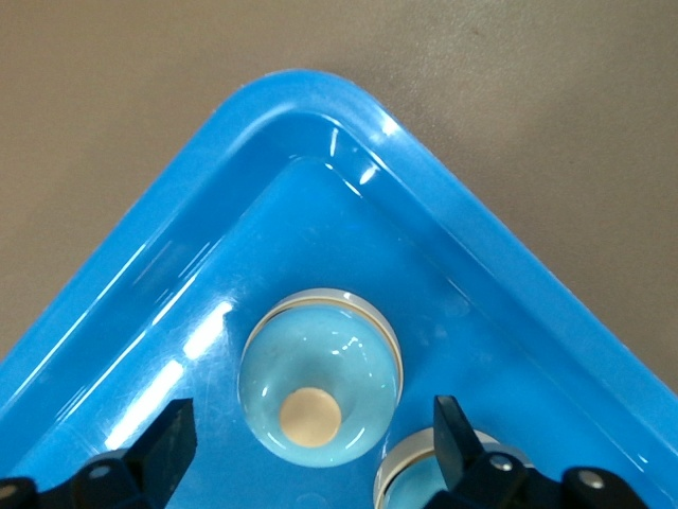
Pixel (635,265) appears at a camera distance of 16.3 cm.
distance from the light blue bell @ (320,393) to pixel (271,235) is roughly 6.7 cm
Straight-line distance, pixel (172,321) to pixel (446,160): 13.2 cm.
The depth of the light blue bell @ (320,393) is 13.4 cm.
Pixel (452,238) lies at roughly 13.6 cm from the camera.
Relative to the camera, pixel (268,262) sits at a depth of 16.9 cm.
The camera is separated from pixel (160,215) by 13.6 cm.
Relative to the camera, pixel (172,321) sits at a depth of 17.4 cm.
